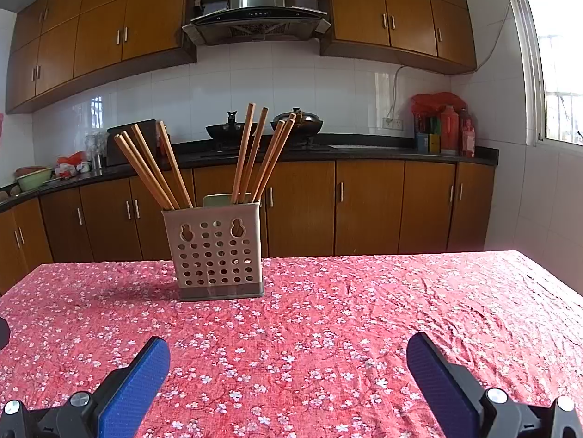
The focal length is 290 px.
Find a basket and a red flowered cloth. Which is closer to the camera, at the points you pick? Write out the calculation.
Basket: pixel (216, 243), depth: about 38.2 cm
Red flowered cloth: pixel (290, 431), depth: about 21.5 cm
Compare the depths: 21.5 < 38.2
Closer to the camera: red flowered cloth
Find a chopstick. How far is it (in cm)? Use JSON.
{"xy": [239, 166], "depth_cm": 32.7}
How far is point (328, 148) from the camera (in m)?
1.655
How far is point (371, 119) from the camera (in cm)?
190.0
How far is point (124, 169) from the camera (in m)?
1.435
